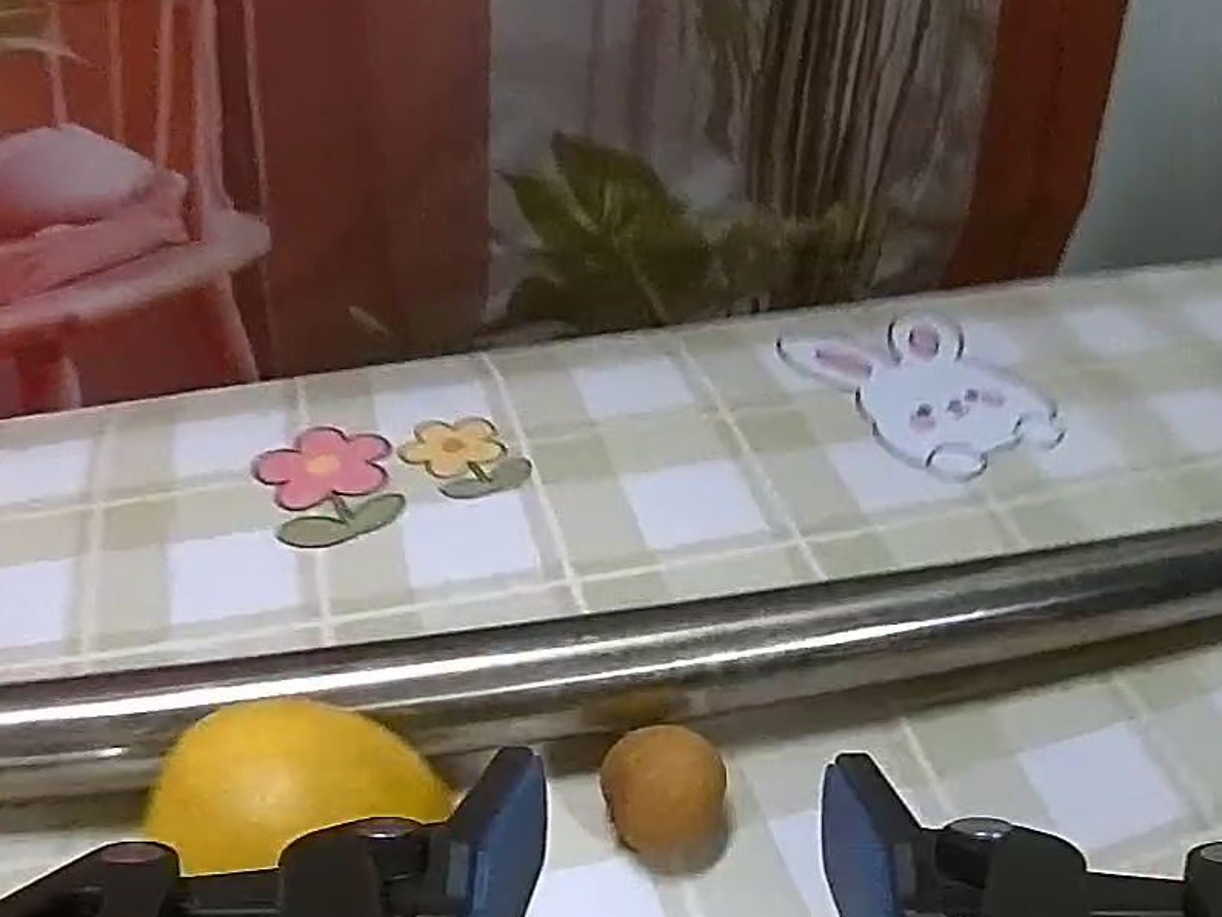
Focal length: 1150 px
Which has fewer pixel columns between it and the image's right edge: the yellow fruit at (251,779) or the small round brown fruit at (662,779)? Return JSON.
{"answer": "the small round brown fruit"}
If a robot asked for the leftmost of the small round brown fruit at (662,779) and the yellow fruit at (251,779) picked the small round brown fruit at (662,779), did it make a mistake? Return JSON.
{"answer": "yes"}
